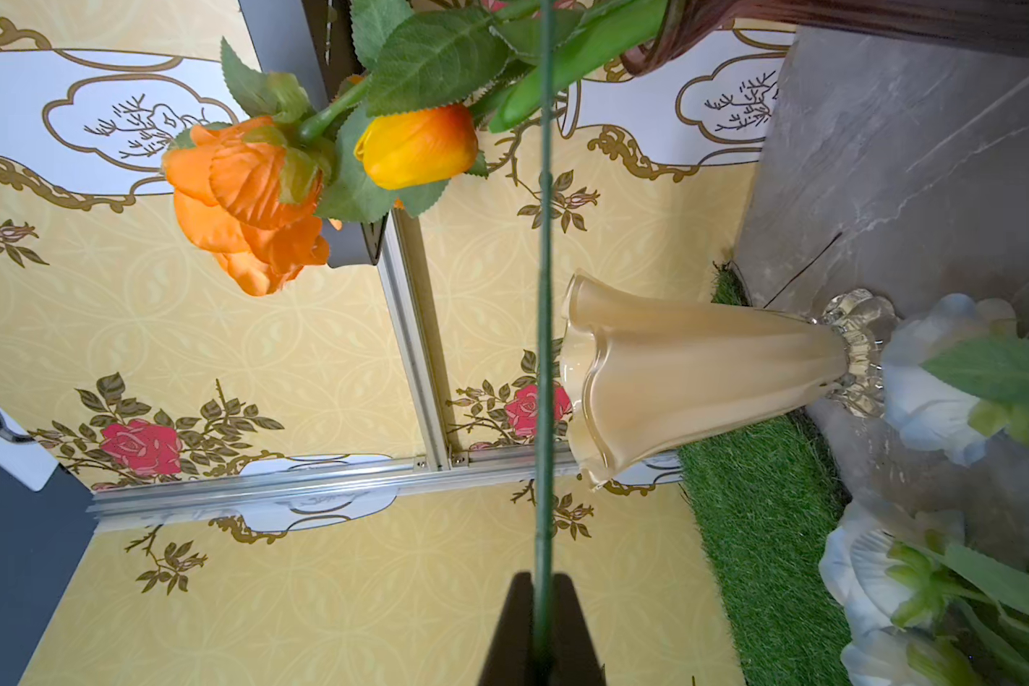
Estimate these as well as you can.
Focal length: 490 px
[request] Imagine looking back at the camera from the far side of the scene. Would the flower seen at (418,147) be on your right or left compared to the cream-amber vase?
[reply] right
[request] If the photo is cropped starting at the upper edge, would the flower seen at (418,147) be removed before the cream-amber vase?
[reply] yes
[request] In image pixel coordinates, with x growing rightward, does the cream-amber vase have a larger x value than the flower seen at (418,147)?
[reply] yes
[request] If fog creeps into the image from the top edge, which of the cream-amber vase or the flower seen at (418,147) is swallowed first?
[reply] the flower
